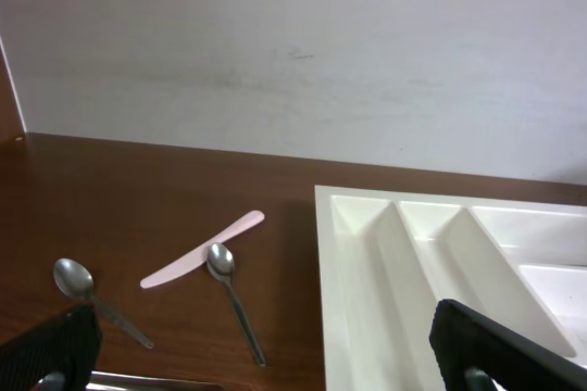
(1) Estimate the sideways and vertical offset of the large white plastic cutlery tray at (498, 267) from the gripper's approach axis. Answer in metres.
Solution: 0.215 m to the right; 0.132 m down
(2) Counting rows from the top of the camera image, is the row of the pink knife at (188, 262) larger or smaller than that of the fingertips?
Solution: smaller
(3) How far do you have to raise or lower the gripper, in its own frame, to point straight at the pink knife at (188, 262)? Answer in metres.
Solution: 0.151 m down
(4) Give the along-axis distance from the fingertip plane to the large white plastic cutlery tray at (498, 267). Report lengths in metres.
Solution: 0.195 m
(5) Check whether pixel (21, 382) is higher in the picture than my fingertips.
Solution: no
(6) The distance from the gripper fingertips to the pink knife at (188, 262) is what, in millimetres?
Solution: 287 mm
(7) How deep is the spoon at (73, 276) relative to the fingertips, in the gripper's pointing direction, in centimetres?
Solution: 18.4 cm
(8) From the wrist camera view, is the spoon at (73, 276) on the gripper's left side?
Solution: yes
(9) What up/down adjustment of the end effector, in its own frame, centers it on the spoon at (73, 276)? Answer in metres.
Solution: 0.134 m down
